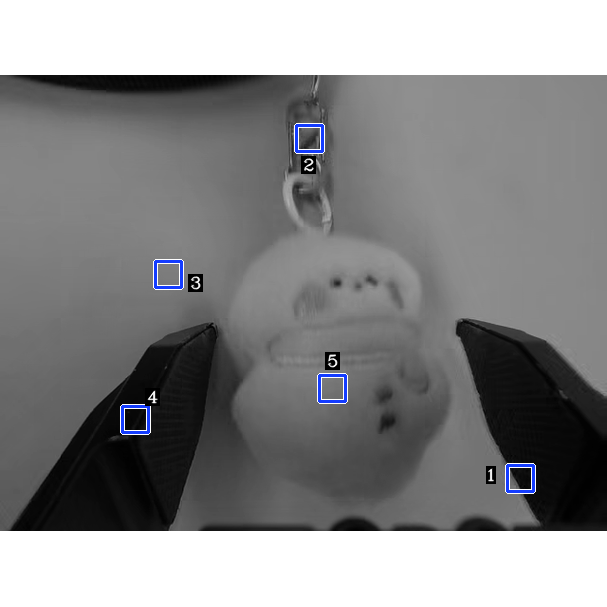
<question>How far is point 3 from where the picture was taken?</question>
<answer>roughly 0.107 metres</answer>
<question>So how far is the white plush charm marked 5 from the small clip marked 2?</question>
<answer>roughly 0.080 metres</answer>
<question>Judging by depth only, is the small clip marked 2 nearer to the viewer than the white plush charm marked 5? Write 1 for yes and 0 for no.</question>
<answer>0</answer>
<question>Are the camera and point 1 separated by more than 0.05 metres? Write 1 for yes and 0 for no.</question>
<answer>1</answer>
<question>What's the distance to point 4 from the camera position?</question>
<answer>roughly 0.061 metres</answer>
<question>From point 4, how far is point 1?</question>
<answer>roughly 0.076 metres</answer>
